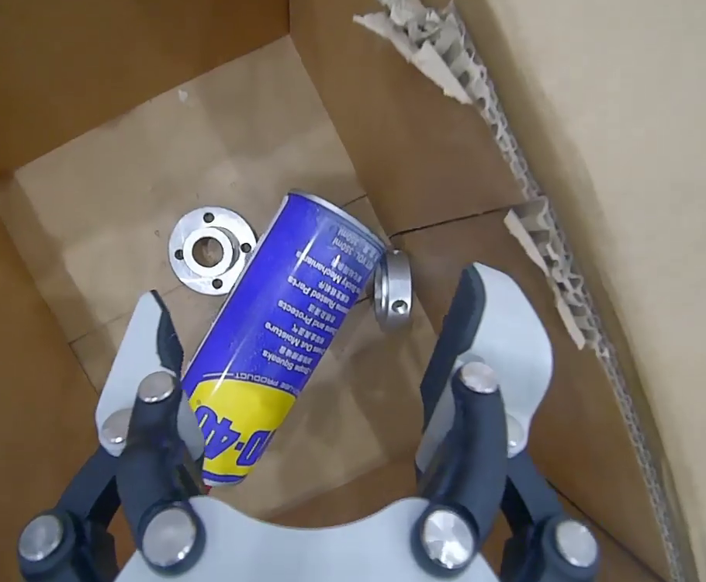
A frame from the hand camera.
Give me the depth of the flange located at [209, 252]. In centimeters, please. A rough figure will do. roughly 23 centimeters
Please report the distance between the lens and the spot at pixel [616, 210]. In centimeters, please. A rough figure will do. roughly 9 centimeters
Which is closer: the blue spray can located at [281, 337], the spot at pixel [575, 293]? the spot at pixel [575, 293]
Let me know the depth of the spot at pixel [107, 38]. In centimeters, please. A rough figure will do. roughly 15 centimeters
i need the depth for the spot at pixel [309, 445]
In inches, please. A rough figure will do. roughly 10 inches
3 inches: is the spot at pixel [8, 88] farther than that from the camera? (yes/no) yes
